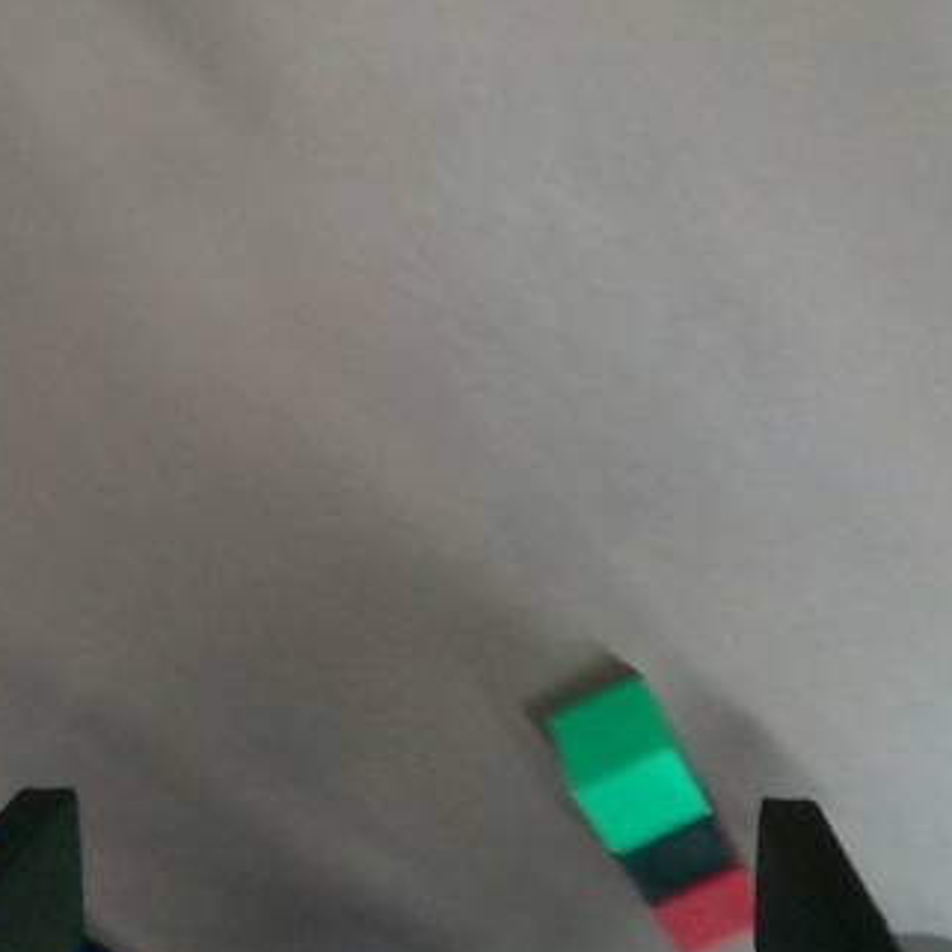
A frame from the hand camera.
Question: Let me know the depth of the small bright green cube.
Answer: That's 36.0 cm.

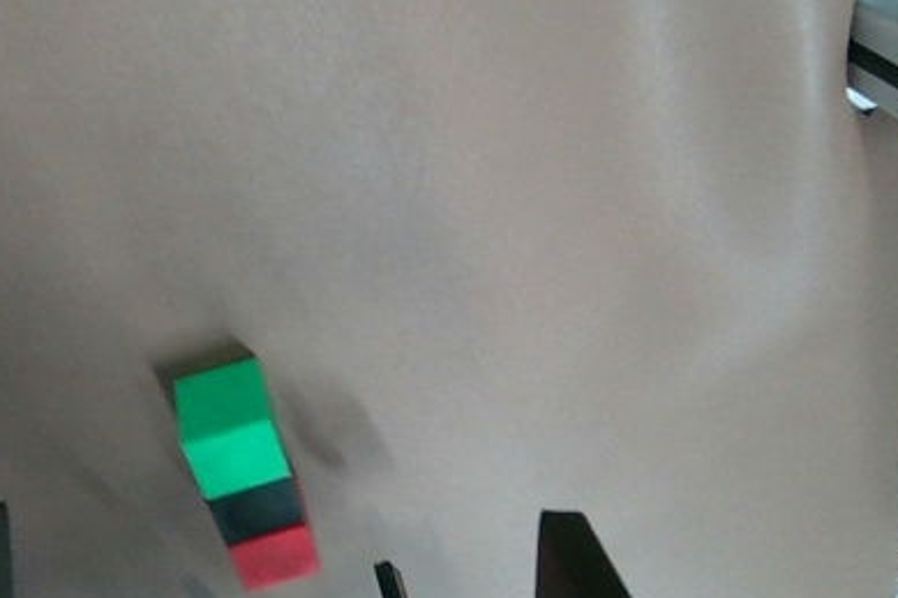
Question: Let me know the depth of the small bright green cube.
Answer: That's 33.8 cm.

